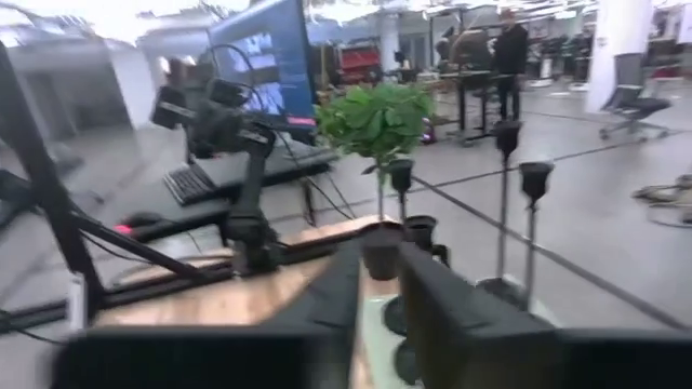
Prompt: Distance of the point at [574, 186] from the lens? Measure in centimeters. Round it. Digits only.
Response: 339

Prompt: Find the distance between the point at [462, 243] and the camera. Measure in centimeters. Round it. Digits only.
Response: 260

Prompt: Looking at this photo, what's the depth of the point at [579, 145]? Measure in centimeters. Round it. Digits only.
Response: 449

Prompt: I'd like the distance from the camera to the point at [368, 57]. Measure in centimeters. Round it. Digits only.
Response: 498

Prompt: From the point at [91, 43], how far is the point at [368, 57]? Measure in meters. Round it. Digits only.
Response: 3.53

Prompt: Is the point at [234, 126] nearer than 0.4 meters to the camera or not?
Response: No

